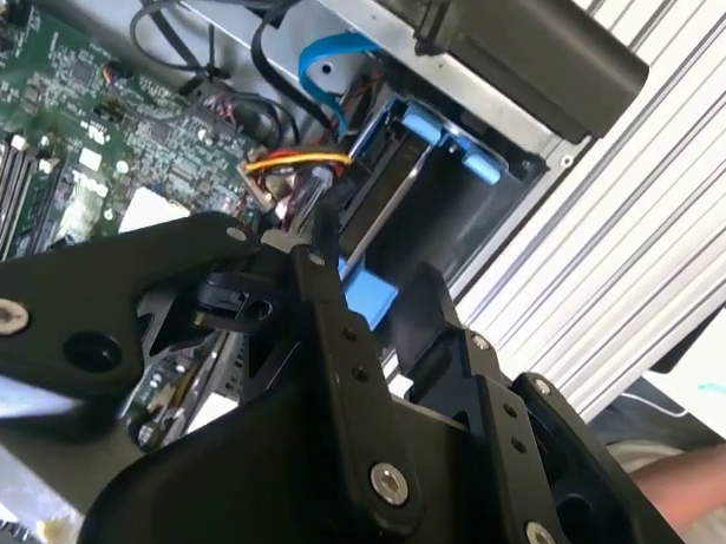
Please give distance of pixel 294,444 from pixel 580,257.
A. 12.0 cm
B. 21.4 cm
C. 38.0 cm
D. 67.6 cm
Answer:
C
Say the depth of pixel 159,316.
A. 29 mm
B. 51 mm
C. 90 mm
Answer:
C
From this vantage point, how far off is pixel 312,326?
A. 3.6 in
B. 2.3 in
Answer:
A
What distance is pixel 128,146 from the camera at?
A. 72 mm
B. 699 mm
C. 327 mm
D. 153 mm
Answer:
C
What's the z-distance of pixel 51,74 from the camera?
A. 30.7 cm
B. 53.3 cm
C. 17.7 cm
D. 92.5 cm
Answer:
A
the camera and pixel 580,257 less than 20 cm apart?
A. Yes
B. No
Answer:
B
